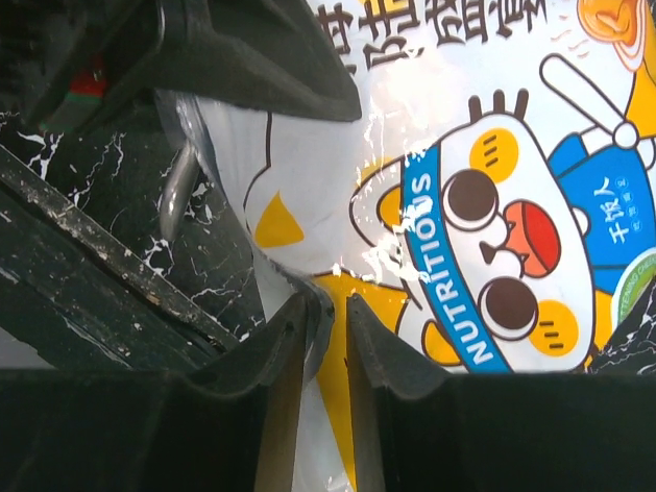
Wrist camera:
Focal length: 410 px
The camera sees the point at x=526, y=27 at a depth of 19 centimetres.
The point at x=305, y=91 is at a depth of 12 centimetres.
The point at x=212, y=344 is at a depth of 40 centimetres.
